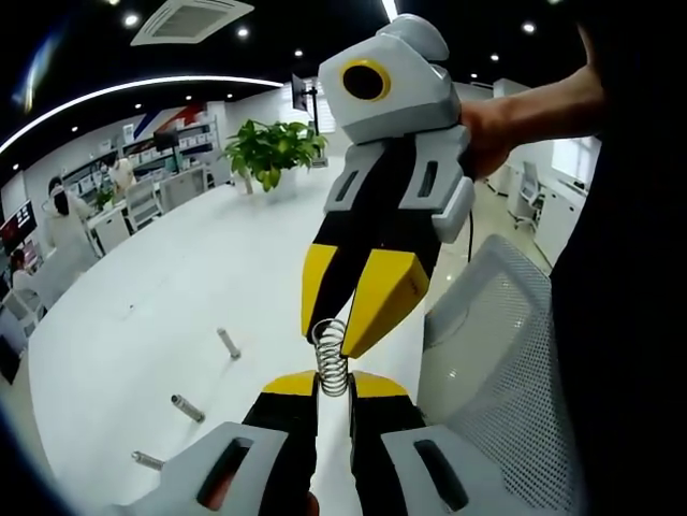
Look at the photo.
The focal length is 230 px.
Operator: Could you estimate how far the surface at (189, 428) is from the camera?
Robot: About 0.18 m.
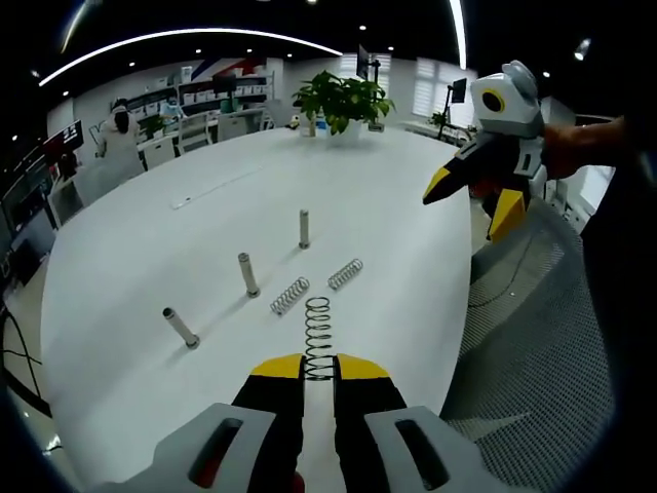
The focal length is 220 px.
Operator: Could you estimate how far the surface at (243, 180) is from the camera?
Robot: About 0.51 m.
